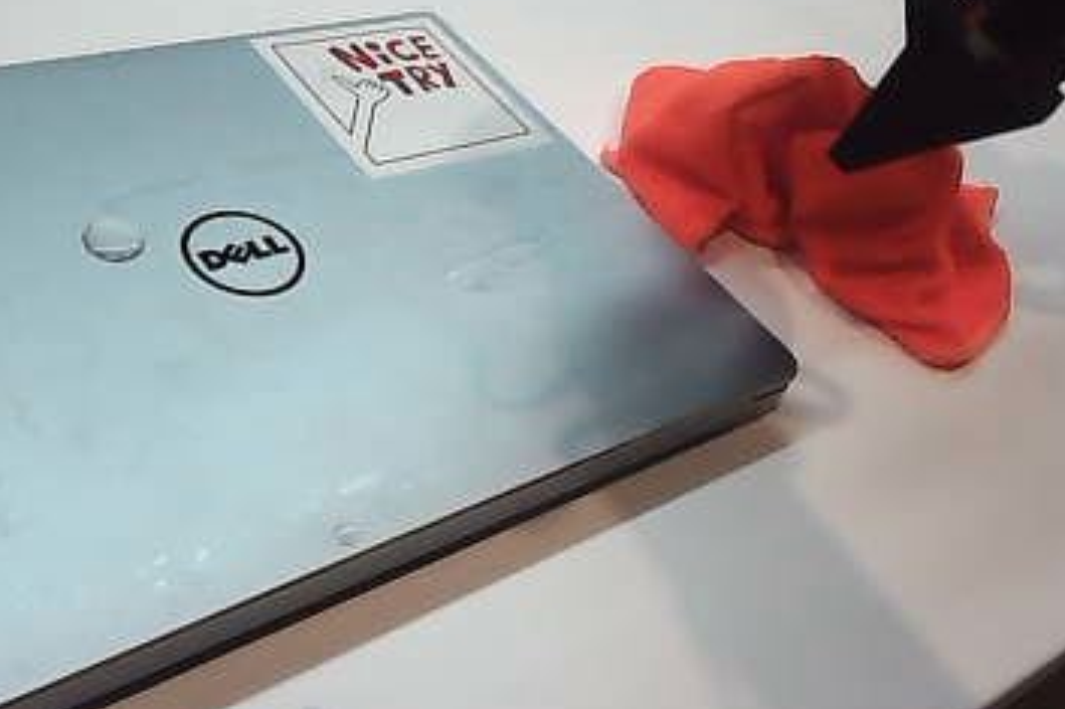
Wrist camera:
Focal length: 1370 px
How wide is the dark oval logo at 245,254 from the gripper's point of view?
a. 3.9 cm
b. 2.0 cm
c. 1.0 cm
a
